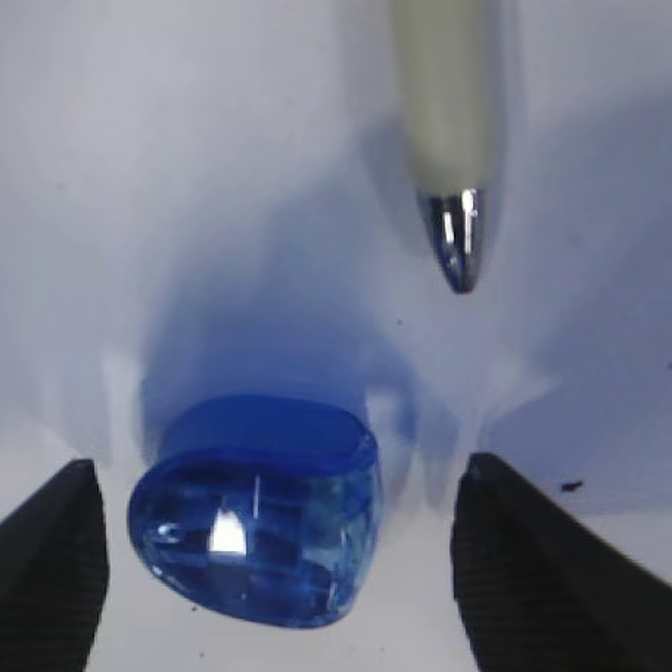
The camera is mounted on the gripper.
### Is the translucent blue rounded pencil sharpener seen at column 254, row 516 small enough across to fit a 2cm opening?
nope

